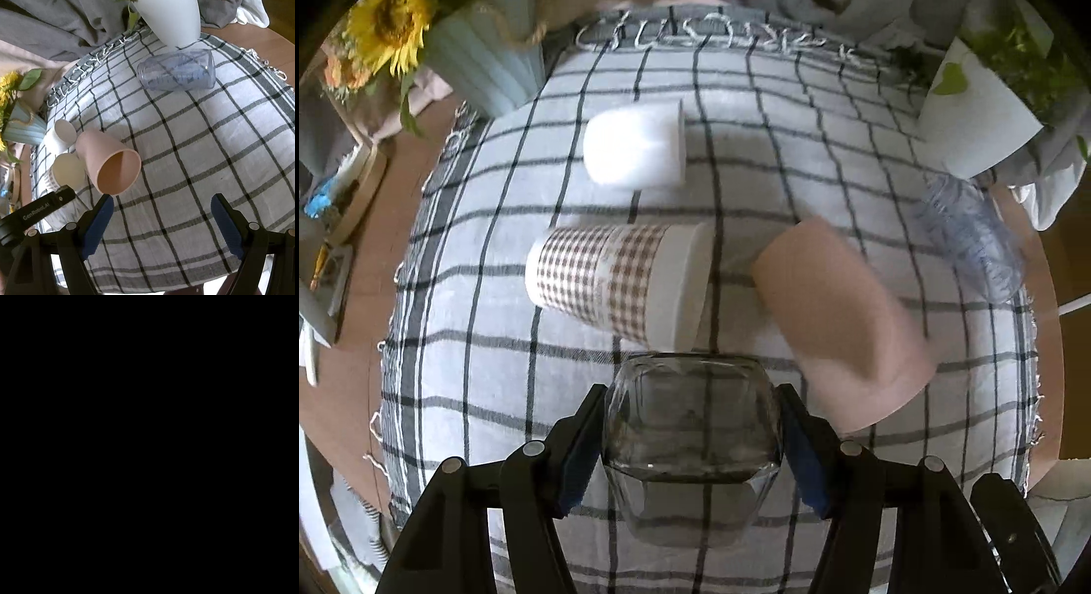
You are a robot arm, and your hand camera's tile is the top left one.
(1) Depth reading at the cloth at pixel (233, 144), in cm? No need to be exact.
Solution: 18 centimetres
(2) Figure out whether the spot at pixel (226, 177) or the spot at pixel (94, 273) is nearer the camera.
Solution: the spot at pixel (226, 177)
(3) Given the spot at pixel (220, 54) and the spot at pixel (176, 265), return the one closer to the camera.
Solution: the spot at pixel (176, 265)
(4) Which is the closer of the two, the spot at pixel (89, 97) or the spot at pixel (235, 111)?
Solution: the spot at pixel (235, 111)
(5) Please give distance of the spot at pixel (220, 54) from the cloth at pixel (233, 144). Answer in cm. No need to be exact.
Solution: 20 centimetres
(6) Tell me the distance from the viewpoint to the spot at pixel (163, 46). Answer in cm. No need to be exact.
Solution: 32 centimetres
